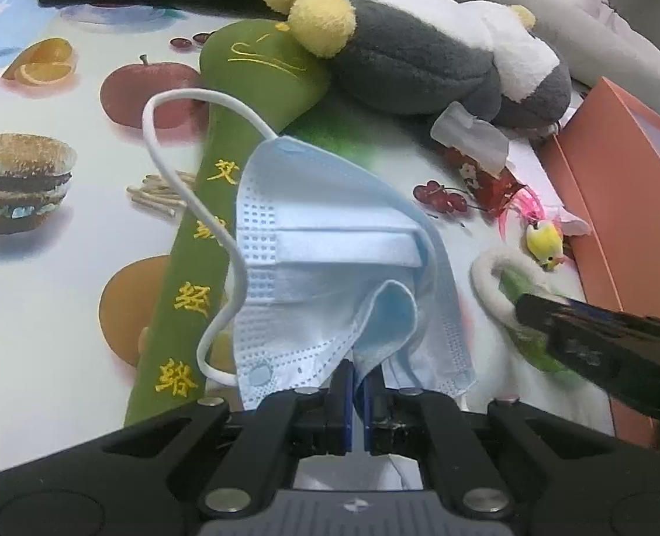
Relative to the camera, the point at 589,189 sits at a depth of 34.8 cm.
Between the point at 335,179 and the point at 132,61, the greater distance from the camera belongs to the point at 132,61.
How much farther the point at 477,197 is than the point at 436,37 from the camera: 5.4 cm.
